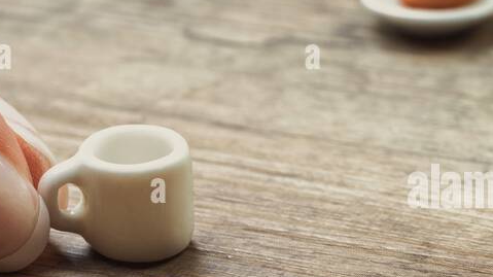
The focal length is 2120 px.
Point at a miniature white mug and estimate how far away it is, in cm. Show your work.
Location: (127, 193)
Edges: (39, 184), (190, 198)
Size in pixels = sqrt((190 - 39)**2 + (198 - 184)**2) = 152 px
True size ~ 1.6 cm
Distance = focal length * true size / size in pixels = 2120 * 1.6 / 152 = 22.3 cm
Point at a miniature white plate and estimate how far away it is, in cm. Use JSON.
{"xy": [430, 19], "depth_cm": 27.0}
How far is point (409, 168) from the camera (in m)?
0.243
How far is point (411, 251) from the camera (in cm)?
22.7
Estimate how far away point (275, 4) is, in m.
0.282
